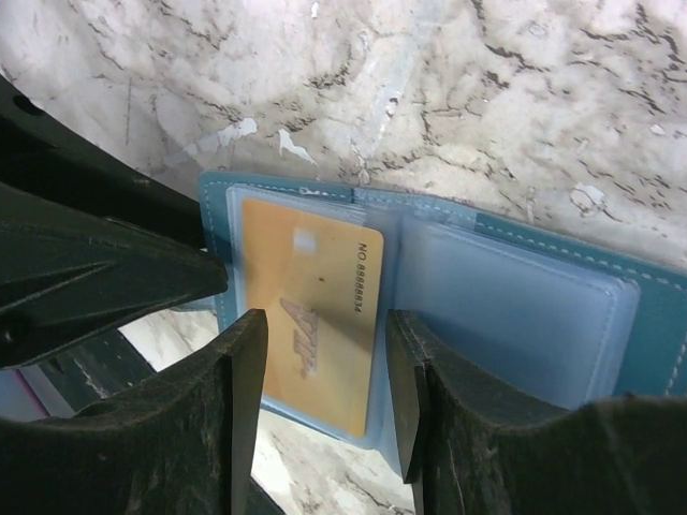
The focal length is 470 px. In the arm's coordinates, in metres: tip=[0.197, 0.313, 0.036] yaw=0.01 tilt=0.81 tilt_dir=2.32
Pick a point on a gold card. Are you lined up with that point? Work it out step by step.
Gold card: pixel (312, 256)
Going straight down, the gripper lands at: (345, 307)
Error right in the picture ≈ -0.012 m
Error up in the picture ≈ 0.017 m
Picture right, in the arm's axes = (cos(yaw), sin(yaw)) = (cos(0.01), sin(0.01)) = (1.000, 0.010)
Picture up, in the arm's axes = (-sin(yaw), cos(yaw)) = (-0.010, 1.000)
Move = error right · picture right + error up · picture up = -0.012 · (1.000, 0.010) + 0.017 · (-0.010, 1.000) = (-0.012, 0.017) m
New position = tip + move = (0.197, 0.313) + (-0.012, 0.017) = (0.185, 0.330) m
Distance to move = √((-0.012)² + 0.017²) = 0.021 m
Lined up (within 0.02 m)? 0.021 ≥ 0.02, so no
